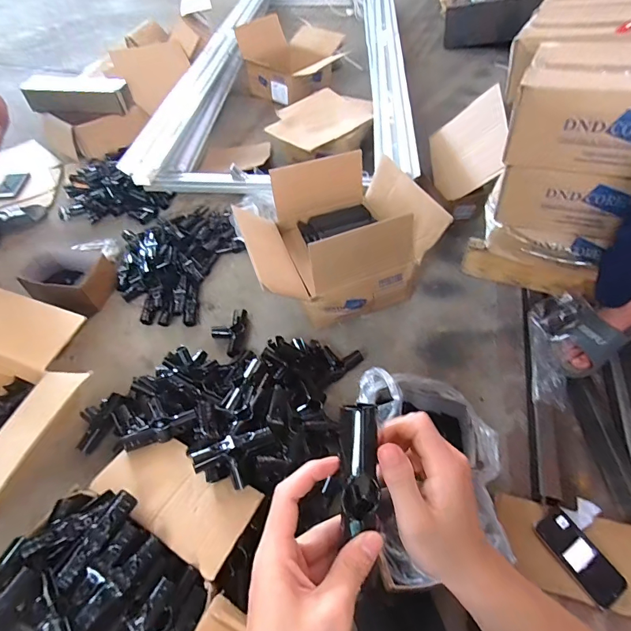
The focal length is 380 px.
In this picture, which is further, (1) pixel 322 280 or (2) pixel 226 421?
(1) pixel 322 280

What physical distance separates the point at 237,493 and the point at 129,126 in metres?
1.54

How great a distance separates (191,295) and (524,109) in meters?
0.87

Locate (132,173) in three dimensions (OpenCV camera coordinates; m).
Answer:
(-0.558, -0.433, 1.173)

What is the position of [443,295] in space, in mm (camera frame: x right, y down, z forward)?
(362, -56, 1090)

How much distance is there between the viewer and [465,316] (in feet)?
3.35

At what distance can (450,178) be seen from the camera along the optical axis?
124.7cm

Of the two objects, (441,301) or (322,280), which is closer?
(322,280)

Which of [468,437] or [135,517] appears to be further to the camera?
[468,437]

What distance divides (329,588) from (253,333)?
77.5 cm

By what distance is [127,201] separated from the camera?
1.32m

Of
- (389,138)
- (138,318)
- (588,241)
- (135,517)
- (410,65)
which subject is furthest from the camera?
(410,65)

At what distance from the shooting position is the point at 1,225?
47.69 inches

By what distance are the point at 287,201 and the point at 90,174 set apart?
2.705 ft

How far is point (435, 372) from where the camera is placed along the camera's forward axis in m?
0.92

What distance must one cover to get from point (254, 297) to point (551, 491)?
82.3 cm

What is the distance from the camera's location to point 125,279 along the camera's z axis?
3.625ft

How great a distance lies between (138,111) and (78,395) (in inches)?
50.16

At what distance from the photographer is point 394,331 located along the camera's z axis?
39.47 inches

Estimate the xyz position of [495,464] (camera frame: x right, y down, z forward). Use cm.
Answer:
(33.5, 27.8, 71.7)

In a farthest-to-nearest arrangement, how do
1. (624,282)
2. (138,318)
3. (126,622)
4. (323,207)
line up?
(323,207) → (138,318) → (624,282) → (126,622)

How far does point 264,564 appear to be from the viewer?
0.837 feet

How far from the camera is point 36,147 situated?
1.66 metres
